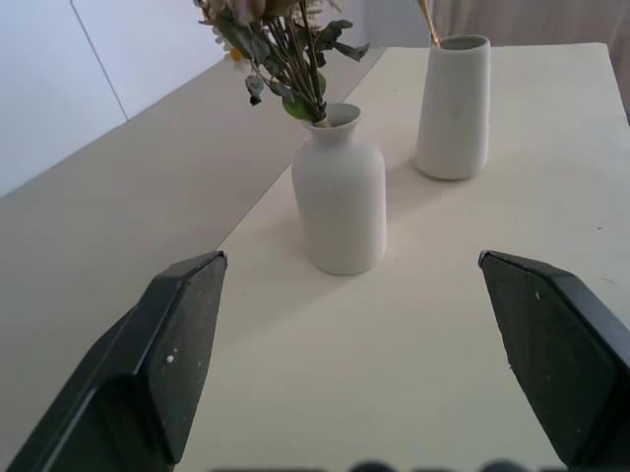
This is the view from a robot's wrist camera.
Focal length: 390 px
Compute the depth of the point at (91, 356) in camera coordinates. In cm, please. 6
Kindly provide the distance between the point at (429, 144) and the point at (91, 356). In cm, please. 41
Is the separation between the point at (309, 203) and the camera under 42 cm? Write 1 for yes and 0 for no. 1
